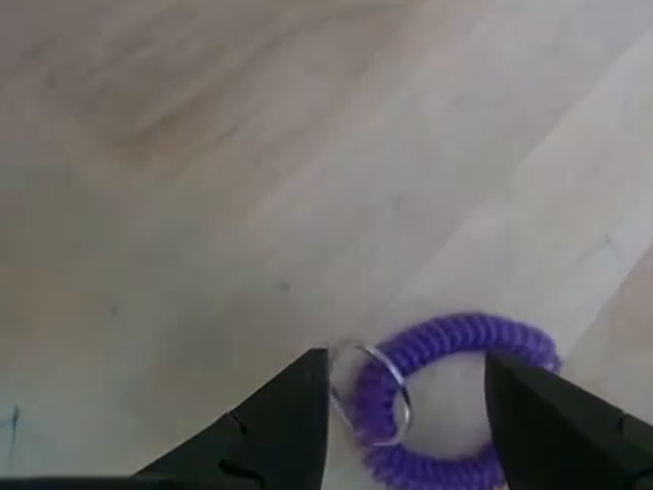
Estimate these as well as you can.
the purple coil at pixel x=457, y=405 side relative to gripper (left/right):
right
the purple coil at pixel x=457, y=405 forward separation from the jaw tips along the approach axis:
14 millimetres
